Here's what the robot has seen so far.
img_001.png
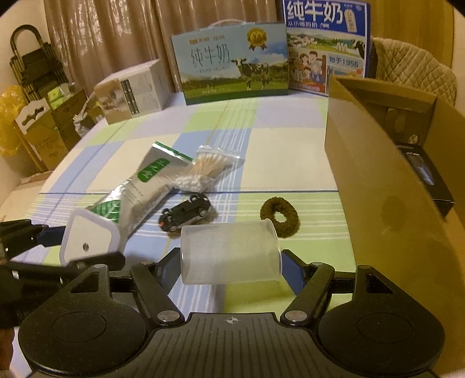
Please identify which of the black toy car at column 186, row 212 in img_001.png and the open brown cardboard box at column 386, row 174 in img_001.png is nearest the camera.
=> open brown cardboard box
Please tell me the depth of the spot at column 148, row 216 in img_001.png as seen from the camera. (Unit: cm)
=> 28.1
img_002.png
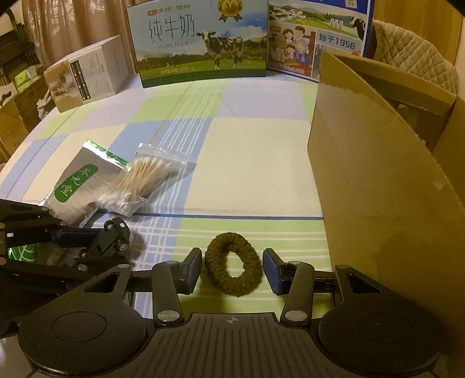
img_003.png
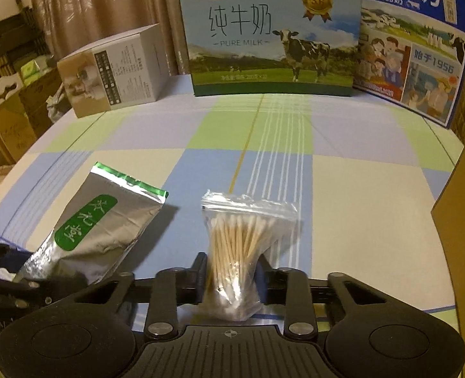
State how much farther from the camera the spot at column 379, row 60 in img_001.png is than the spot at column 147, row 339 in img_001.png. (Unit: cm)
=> 35.3
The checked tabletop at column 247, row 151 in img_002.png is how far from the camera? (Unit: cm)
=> 25.6
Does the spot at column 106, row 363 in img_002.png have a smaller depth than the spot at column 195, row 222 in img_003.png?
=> yep
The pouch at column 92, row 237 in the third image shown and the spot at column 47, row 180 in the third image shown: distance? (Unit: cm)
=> 21.1
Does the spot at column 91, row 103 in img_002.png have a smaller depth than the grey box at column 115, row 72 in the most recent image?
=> nope
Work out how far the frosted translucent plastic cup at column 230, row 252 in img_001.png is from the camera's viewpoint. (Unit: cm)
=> 13.6
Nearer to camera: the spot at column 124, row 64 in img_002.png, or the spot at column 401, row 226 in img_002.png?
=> spot at column 401, row 226 in img_002.png
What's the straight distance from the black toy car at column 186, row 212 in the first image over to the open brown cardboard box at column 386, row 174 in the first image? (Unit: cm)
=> 20.8
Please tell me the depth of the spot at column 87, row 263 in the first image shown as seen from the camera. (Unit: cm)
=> 13.1
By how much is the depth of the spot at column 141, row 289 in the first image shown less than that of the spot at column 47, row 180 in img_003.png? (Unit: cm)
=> 19.8
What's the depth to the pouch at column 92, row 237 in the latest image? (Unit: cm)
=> 14.6
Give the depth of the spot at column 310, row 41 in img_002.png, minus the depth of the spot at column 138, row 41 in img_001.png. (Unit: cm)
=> -77.4
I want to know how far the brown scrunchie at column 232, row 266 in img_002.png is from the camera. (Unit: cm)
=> 17.0
